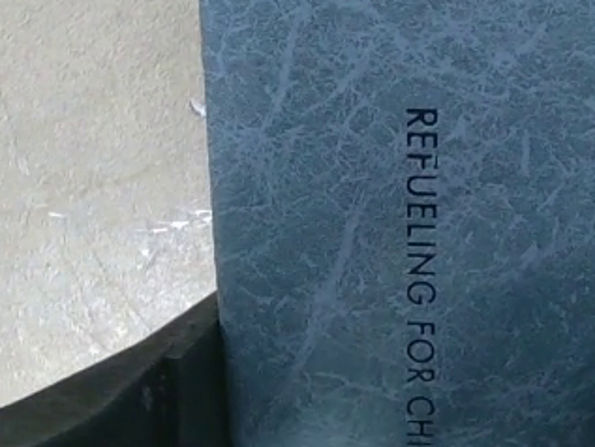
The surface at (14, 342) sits 0.176 meters from the camera.
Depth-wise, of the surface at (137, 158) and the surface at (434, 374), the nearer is the surface at (434, 374).
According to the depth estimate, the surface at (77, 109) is 0.155 meters from the camera.
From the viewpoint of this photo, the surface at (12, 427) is 0.086 meters away.
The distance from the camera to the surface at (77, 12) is 0.148 meters.
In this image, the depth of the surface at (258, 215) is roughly 0.116 meters.
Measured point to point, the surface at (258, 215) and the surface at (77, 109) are 0.058 meters apart.
